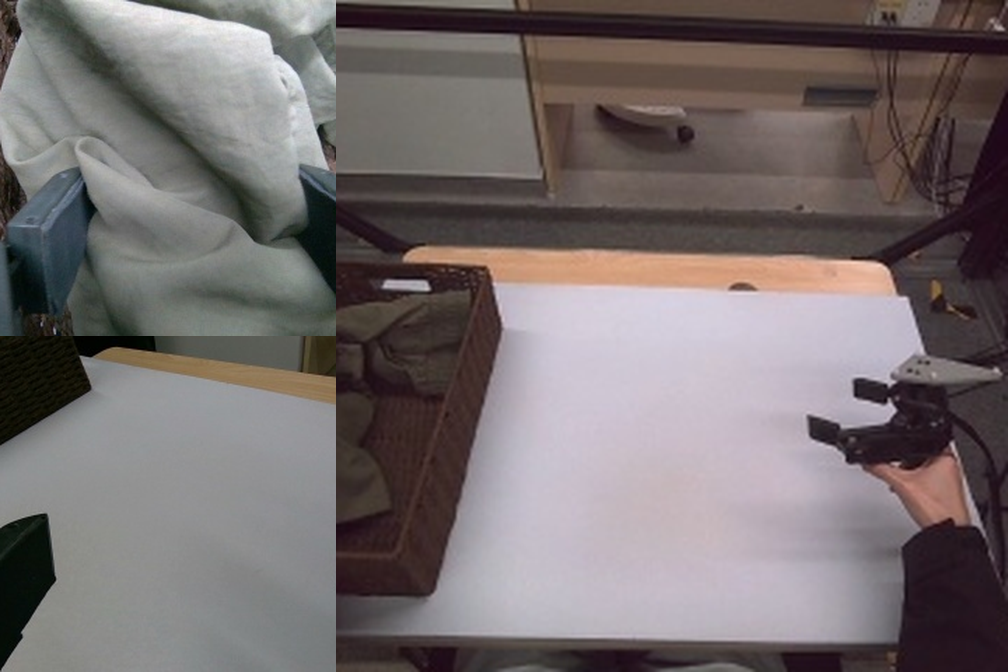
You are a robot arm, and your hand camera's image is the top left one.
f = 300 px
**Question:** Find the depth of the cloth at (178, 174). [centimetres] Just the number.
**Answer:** 8.4

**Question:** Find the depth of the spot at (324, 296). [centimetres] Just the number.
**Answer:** 7.7

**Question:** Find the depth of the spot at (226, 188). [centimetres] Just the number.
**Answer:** 8.4

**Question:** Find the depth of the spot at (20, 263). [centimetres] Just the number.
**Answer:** 6.4

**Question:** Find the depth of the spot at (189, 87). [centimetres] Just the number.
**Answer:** 7.4

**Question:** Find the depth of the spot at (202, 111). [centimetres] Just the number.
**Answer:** 7.5

